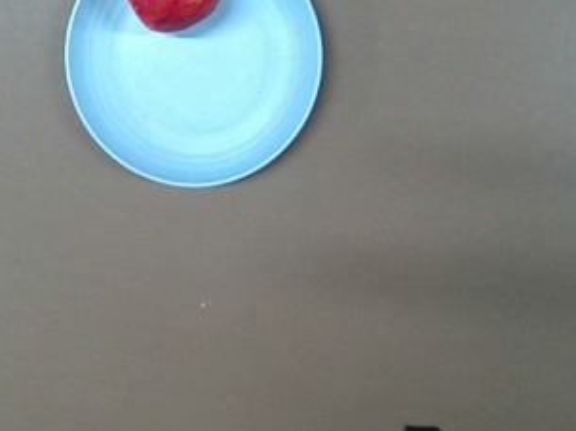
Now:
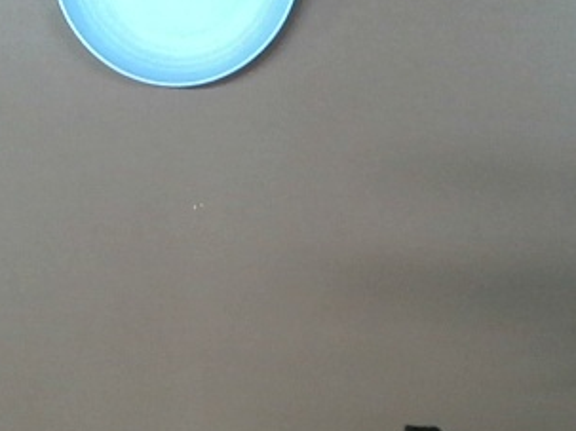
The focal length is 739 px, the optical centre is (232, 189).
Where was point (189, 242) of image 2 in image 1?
[195, 341]
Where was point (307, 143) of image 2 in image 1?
[320, 246]
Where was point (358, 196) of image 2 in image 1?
[371, 302]
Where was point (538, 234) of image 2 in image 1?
[557, 348]
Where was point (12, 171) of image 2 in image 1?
[16, 262]
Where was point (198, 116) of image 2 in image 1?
[210, 215]
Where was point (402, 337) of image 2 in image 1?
out of view
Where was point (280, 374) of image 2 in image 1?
out of view
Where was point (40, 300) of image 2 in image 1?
[40, 393]
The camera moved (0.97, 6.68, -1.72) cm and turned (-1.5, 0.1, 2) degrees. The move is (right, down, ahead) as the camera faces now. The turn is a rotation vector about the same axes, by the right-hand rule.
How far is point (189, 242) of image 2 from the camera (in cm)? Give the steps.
Same point in image 1: (195, 341)
Lens distortion: small
With the camera's turn undone = (195, 341) rotated by (1.5, -0.1, -2) degrees = (199, 322)
Parallax in y = 322 - 242 = 80 px
Pixels from centre = 322 - 189 = 133 px
Depth = (focal length * move down - pixels from centre * move ahead) / parallax = (739 * 6.68 - 133 * (-1.72)) / 80 = (4936.52 - (-228.76)) / 80 = 5165.28 / 80 = 64.6 cm
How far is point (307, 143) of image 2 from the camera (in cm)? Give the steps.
Same point in image 1: (320, 246)
Lens distortion: small
With the camera's turn undone = (320, 246) rotated by (1.5, -0.1, -2) degrees = (320, 223)
Parallax in y = 223 - 143 = 80 px
Pixels from centre = 223 - 189 = 34 px
Depth = (focal length * move down - pixels from centre * move ahead) / parallax = (739 * 6.68 - 34 * (-1.72)) / 80 = (4936.52 - (-58.48)) / 80 = 4995 / 80 = 62.4 cm
